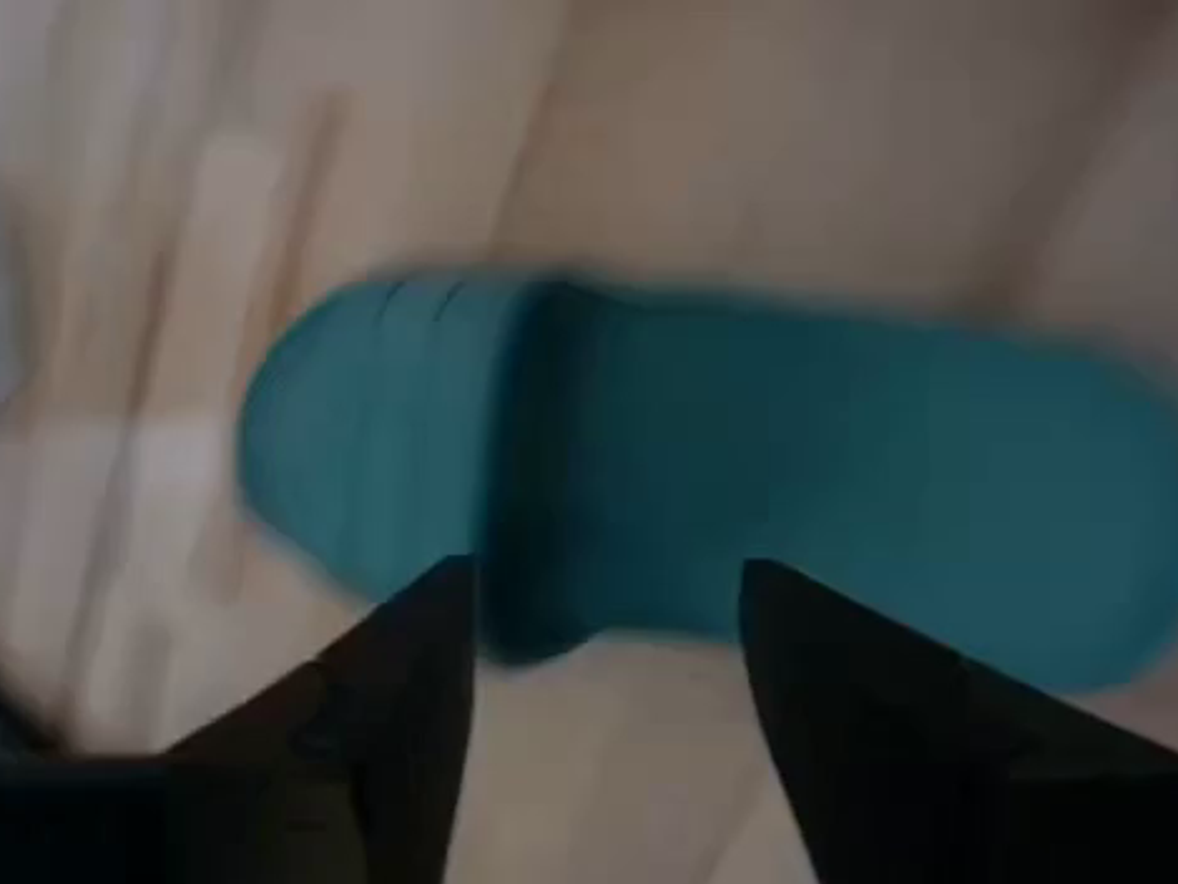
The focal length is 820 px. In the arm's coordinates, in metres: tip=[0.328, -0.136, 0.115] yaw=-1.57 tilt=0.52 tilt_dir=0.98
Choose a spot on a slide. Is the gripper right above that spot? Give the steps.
Slide: at (857, 478)
Where the gripper would land: (754, 508)
Error right in the picture ≈ 0.024 m
Error up in the picture ≈ 0.008 m
Picture right, in the arm's axes = (cos(yaw), sin(yaw)) = (cos(-1.57), sin(-1.57)) = (0.001, -1.000)
Picture up, in the arm's axes = (-sin(yaw), cos(yaw)) = (1.000, 0.001)
Move = error right × picture right + error up × picture up = 0.024 × (0.001, -1.000) + 0.008 × (1.000, 0.001) = (0.008, -0.024) m
New position = tip + move = (0.328, -0.136) + (0.008, -0.024) = (0.336, -0.160) m
Length of the move = √(0.008² + (-0.024)²) = 0.025 m
Lined up (within 0.02 m)? 0.025 ≥ 0.02, so no
